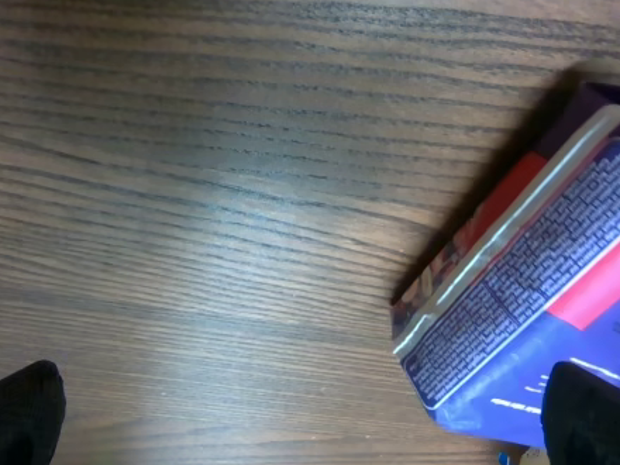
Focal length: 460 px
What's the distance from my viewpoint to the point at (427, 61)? The camera is 14.0 centimetres from the point at (427, 61).
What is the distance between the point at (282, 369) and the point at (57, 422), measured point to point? The distance is about 14.5 centimetres.
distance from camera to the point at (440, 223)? Looks like 17.9 centimetres.
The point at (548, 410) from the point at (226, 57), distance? Looks like 12.0 centimetres.
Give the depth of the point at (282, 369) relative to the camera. Maybe 23.0 centimetres.
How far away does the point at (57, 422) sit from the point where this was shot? The depth is 9.4 centimetres.
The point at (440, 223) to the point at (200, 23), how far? Best guess: 11.1 centimetres.
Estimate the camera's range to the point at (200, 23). I'd estimate 12.8 centimetres.
